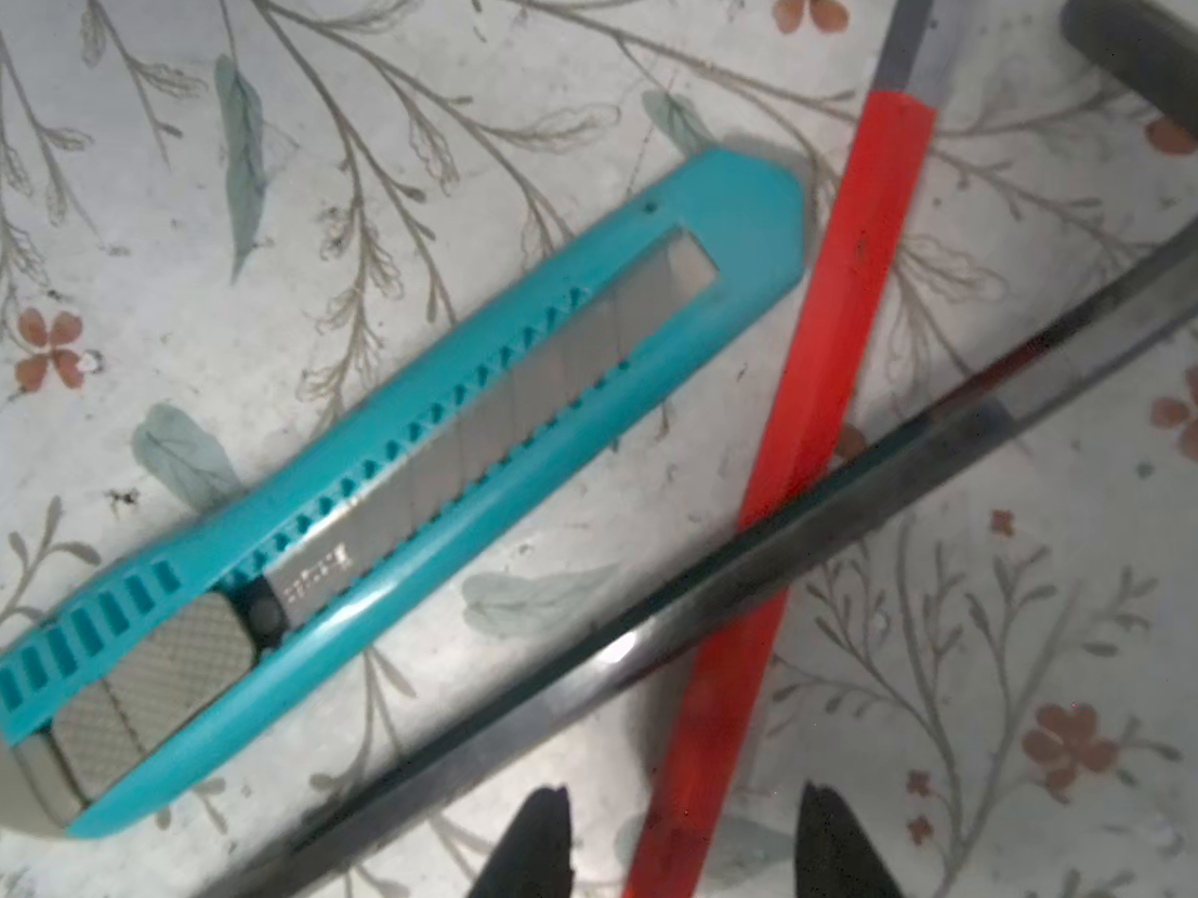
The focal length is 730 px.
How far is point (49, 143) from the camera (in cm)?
12.7
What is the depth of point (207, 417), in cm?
12.4
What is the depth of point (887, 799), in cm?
11.1
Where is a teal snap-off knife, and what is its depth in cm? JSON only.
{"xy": [213, 626], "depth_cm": 10.9}
